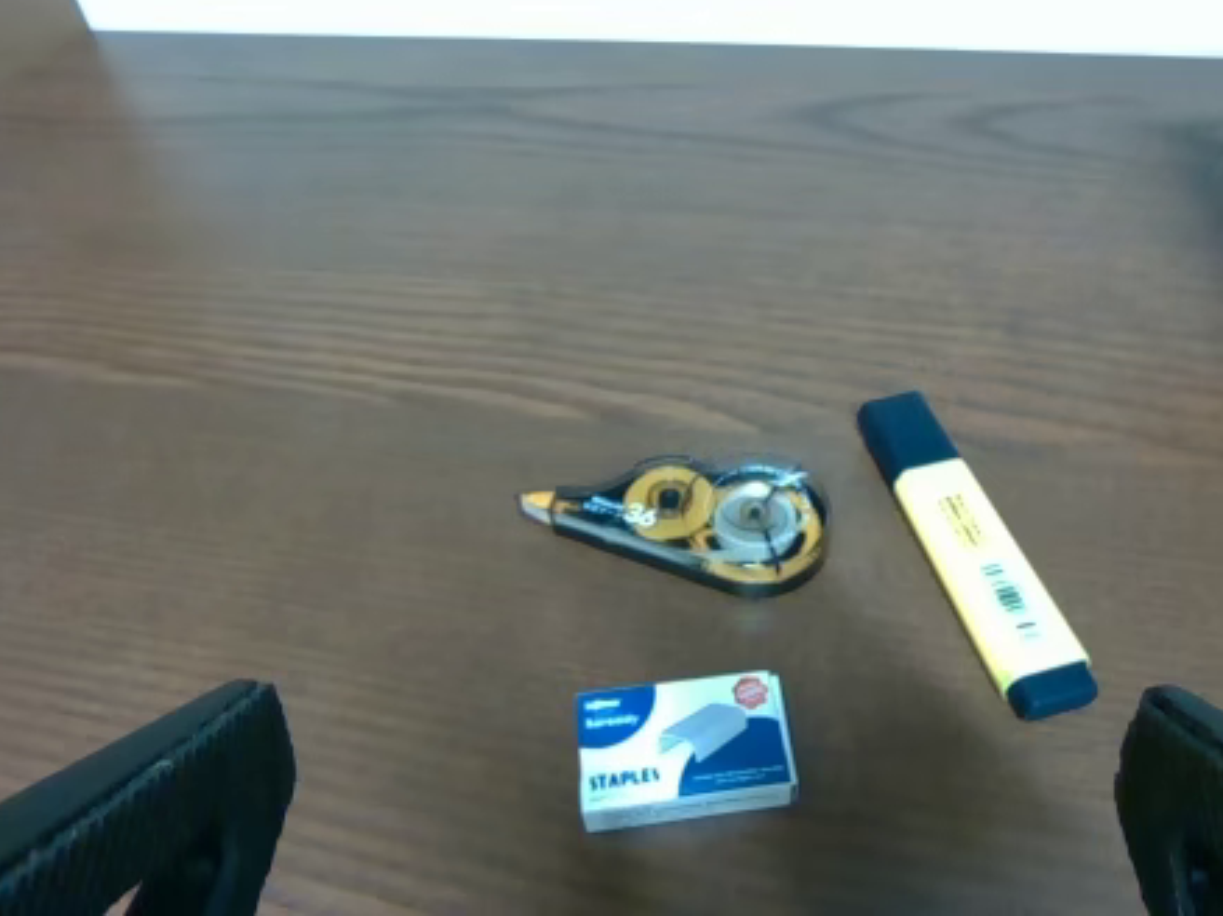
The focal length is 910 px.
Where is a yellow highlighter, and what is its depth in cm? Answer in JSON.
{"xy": [1034, 654], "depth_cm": 23.9}
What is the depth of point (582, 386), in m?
0.34
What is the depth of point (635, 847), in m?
0.22
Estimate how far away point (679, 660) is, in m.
0.26
